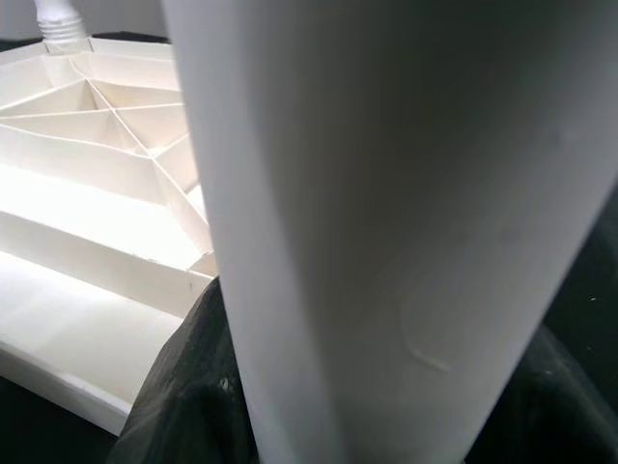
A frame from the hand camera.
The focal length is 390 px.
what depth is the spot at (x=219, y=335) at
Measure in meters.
0.063 m.
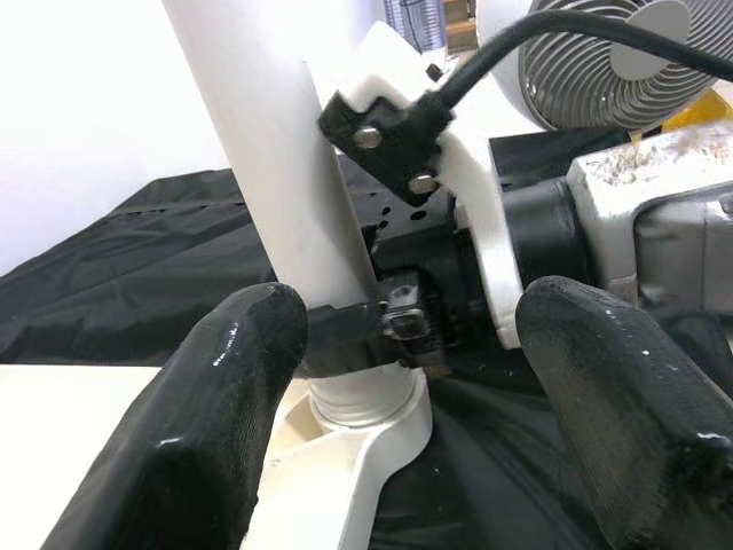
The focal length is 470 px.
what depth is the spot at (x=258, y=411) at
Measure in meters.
0.072 m.
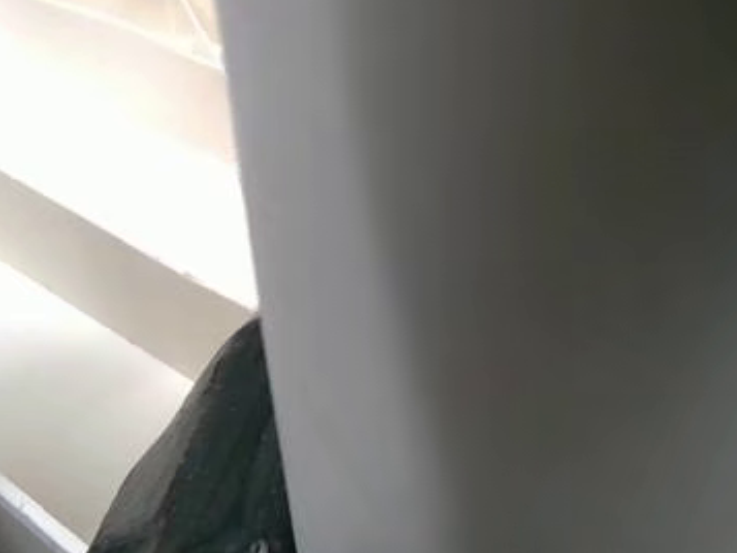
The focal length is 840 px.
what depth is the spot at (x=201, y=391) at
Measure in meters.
0.071 m.
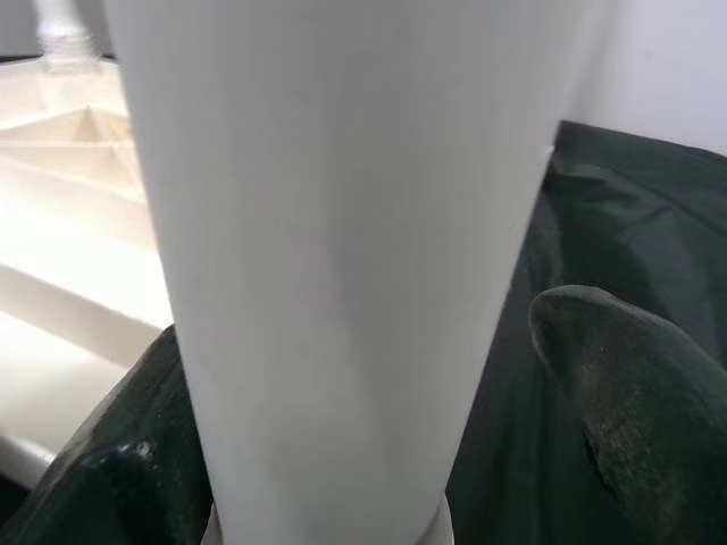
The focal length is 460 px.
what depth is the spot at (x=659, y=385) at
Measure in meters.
0.063 m.
